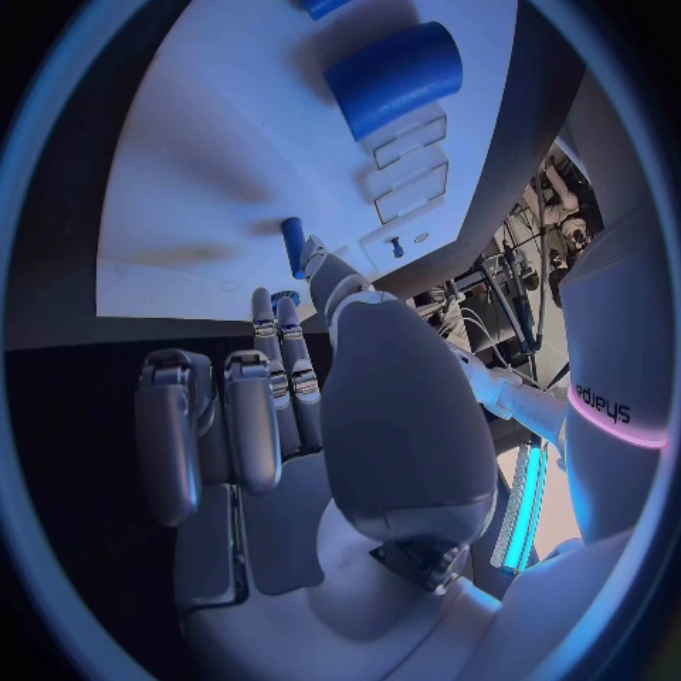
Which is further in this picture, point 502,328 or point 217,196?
point 502,328

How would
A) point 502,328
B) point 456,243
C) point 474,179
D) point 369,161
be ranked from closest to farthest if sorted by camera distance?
point 369,161, point 474,179, point 456,243, point 502,328

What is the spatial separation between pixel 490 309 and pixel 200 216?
1.652 m

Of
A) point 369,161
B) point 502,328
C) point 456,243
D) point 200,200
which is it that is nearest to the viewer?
point 200,200

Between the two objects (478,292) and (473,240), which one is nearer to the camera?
(473,240)

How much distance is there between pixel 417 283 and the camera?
0.518 metres

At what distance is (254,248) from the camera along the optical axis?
0.548 ft

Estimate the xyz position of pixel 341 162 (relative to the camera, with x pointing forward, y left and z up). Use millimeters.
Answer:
(116, -4, 103)

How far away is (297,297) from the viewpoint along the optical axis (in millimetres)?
294

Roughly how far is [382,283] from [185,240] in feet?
1.198

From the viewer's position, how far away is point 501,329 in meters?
1.118

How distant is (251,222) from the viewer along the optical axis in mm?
136

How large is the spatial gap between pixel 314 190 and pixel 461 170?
0.514ft

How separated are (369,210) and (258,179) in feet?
0.371

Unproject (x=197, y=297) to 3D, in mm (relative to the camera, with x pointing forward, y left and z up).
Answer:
(194, 165, 42)

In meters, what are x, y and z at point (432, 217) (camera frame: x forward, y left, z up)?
(0.212, -0.126, 0.128)

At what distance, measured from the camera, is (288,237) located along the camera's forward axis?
0.138m

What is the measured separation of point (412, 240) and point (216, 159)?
0.828 ft

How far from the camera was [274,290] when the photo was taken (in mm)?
258

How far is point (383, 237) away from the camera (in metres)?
0.226

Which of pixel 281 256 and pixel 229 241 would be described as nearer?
pixel 229 241

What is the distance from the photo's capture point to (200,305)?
8.35 inches

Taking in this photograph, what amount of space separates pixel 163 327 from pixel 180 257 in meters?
0.150
